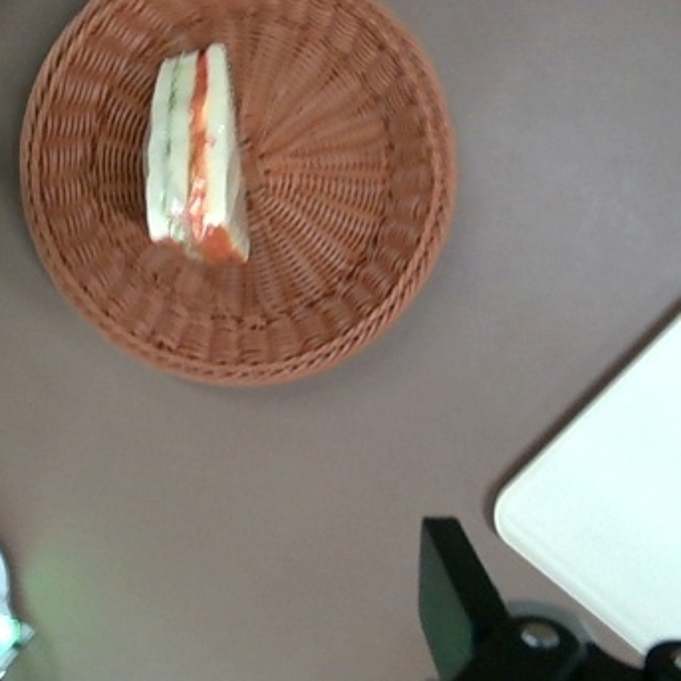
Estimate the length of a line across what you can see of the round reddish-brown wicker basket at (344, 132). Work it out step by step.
Actual span ≈ 29.0 cm
Edges: (22, 167), (453, 167)
Span in the image = 453 − 22 = 431 px
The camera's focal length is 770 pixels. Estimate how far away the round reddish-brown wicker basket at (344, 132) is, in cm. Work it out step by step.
Depth = focal length × actual span / span in the image = 770 × 29.0 / 431 = 51.8 cm
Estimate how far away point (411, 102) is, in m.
0.517
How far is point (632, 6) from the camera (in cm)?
54.2
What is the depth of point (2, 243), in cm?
58.9
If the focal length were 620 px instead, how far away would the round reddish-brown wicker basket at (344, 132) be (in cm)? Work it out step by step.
Depth = focal length × actual span / span in the image = 620 × 29.0 / 431 = 41.7 cm
